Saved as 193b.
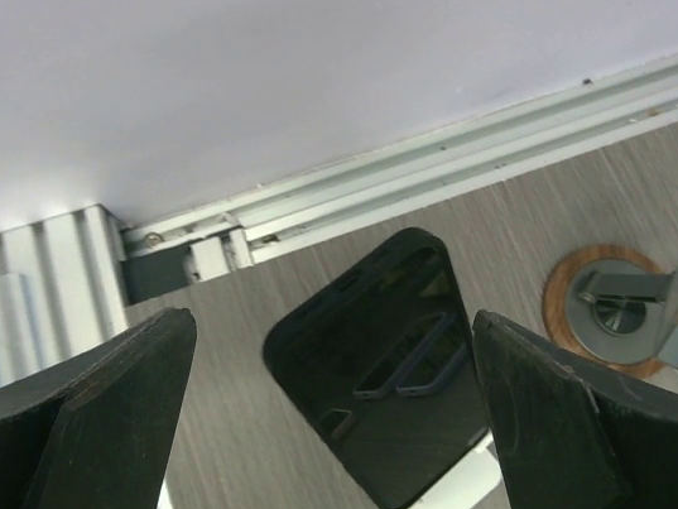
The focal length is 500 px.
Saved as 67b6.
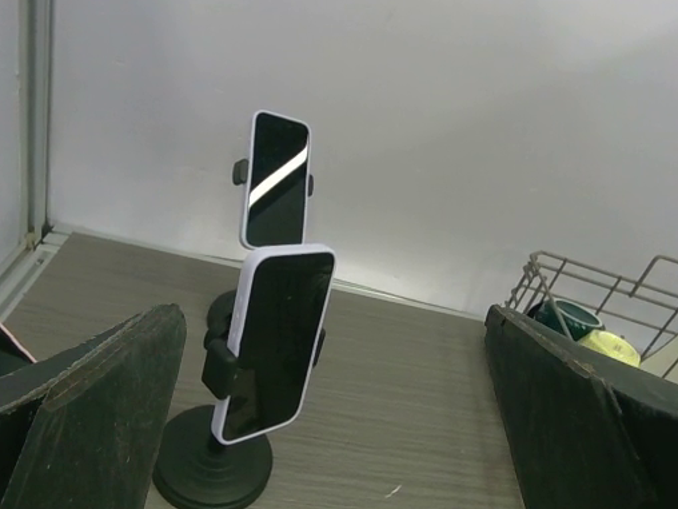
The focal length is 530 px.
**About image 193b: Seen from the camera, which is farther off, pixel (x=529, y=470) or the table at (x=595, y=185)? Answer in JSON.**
{"estimate": "table at (x=595, y=185)"}

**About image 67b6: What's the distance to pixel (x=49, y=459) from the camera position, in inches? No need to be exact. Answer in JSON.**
{"estimate_in": 3}

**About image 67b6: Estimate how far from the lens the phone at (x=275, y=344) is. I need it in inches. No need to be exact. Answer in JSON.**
{"estimate_in": 14}

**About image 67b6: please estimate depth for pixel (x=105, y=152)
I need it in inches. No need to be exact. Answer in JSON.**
{"estimate_in": 28}

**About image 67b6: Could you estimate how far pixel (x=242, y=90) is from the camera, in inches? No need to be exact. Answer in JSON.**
{"estimate_in": 26}

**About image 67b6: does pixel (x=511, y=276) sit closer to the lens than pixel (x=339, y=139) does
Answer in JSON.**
{"estimate": false}

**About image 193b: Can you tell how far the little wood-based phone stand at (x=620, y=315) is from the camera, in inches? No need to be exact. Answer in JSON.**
{"estimate_in": 13}

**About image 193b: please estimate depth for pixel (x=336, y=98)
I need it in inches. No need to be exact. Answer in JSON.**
{"estimate_in": 13}

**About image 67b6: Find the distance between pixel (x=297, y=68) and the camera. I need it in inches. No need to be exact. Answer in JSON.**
{"estimate_in": 26}

